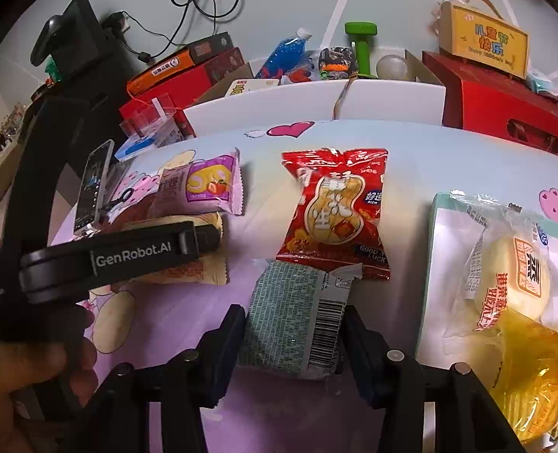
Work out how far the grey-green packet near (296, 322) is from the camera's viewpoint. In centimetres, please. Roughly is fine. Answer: 11 centimetres.
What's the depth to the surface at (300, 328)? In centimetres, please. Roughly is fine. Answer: 11 centimetres.
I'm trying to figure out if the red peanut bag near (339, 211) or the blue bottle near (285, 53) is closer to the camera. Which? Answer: The red peanut bag.
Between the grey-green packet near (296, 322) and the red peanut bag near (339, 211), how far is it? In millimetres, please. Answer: 66 millimetres.
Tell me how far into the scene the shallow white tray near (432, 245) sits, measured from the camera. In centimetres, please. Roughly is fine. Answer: 11 centimetres.
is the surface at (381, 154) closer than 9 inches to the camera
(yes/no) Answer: Yes.
